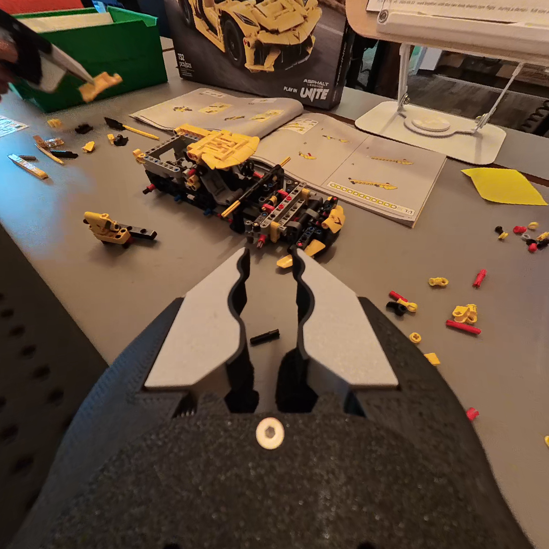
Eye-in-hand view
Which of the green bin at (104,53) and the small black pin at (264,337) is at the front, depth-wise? the small black pin
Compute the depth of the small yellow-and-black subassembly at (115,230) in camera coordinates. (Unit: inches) 9.0 inches
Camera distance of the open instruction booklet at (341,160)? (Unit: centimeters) 34.4 centimeters
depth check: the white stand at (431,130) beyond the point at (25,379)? yes
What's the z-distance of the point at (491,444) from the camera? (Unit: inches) 5.7 inches
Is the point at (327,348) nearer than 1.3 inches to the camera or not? no
